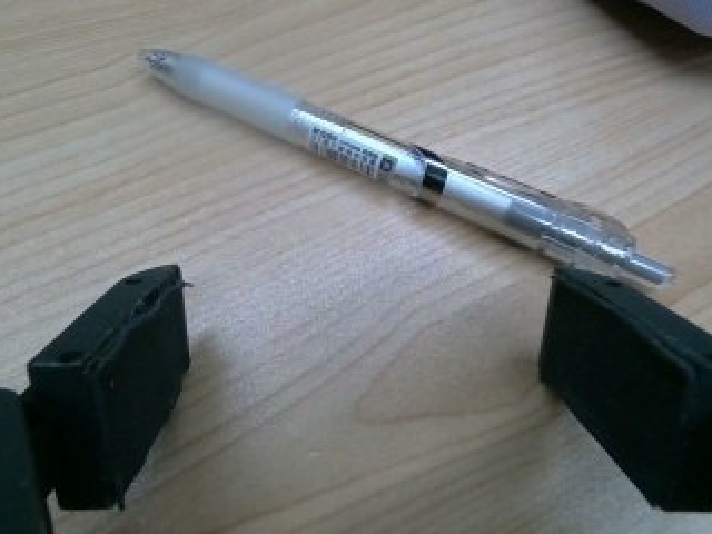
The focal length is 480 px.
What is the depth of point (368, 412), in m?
0.101
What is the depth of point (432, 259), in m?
0.118
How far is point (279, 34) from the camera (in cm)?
15.8
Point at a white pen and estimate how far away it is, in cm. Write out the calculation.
Location: (403, 161)
Endpoints: (147, 64), (670, 273)
Apparent size = sqrt((670 - 147)^2 + (273 - 64)^2) = 563 px
Actual size: about 14.8 cm
Depth = focal length * actual size / apparent size = 480 * 14.8 / 563 = 12.6 cm
